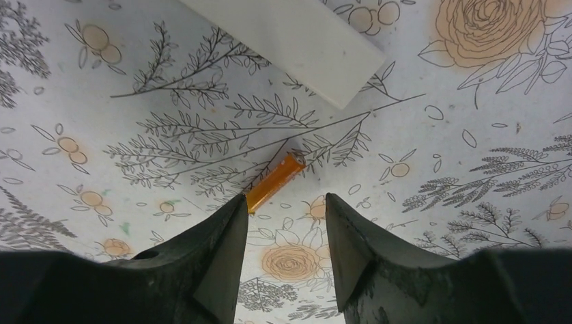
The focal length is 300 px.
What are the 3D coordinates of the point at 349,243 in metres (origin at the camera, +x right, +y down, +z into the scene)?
(0.020, 0.026, 0.094)

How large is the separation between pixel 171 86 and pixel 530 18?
14.5 centimetres

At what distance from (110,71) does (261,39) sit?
2.63 inches

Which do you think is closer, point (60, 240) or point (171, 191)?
point (171, 191)

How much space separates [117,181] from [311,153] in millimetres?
108

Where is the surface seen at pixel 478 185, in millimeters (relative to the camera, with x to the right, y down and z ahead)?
(104, 13, 158)

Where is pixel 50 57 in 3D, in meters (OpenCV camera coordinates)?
(-0.099, -0.044, 0.124)

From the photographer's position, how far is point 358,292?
0.264 feet

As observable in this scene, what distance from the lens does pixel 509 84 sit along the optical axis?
0.411ft

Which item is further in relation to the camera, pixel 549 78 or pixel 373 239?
pixel 549 78

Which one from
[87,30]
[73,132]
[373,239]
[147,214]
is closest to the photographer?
[373,239]

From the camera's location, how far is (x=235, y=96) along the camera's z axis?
0.13 meters

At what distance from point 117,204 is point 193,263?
129mm

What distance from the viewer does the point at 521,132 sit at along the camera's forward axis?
13.8cm

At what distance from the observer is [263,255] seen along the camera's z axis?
195mm

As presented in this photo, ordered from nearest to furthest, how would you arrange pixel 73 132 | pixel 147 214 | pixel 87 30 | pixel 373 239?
pixel 373 239 < pixel 87 30 < pixel 73 132 < pixel 147 214

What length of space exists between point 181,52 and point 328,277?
6.73 inches

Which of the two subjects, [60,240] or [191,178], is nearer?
[191,178]

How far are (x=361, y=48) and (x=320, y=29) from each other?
0.059 ft

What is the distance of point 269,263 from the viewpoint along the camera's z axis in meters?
0.20

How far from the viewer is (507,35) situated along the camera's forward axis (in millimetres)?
114

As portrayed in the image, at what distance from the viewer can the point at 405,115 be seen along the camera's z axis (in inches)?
5.30

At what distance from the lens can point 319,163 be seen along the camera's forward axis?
5.96 inches
